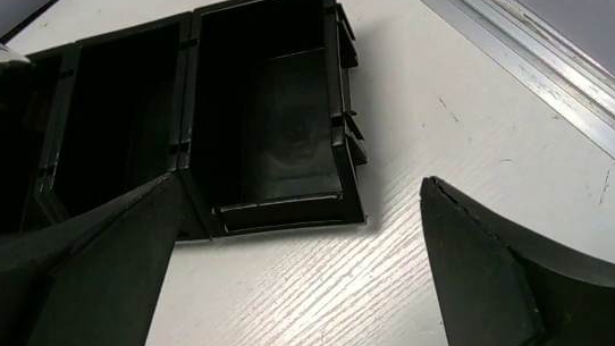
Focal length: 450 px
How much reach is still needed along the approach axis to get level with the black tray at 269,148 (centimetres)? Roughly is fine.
15

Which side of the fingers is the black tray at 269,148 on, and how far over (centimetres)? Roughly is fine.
4 left

